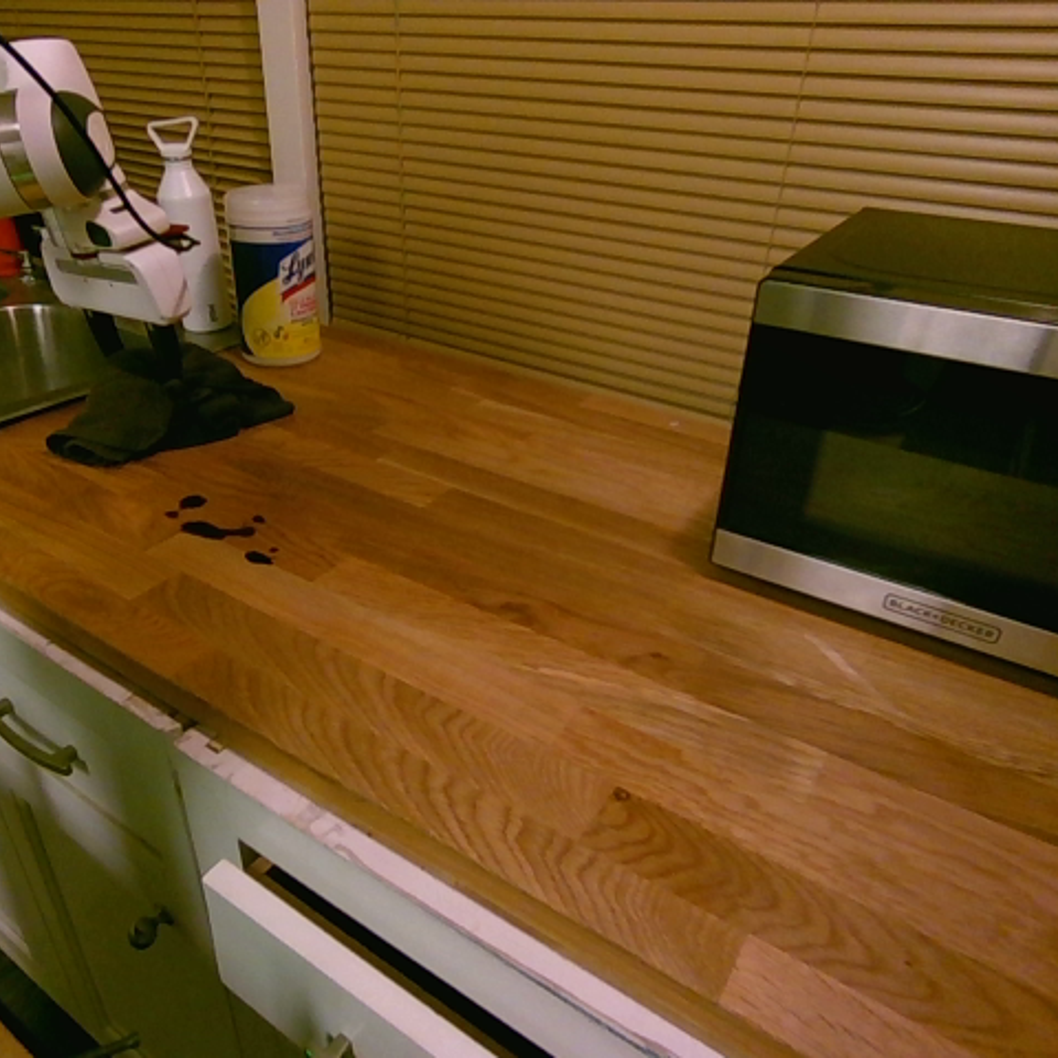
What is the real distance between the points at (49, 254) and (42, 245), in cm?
1.1
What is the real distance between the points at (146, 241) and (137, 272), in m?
0.03
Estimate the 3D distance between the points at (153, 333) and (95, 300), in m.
0.08
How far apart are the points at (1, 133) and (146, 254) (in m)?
0.16
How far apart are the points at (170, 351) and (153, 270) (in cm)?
10.5
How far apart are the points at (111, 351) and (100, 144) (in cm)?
26.4
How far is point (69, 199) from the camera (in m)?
0.74
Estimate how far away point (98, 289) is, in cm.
89.4
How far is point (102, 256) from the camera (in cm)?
83.5
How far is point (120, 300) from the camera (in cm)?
87.8
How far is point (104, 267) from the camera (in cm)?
86.8
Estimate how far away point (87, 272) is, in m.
0.89
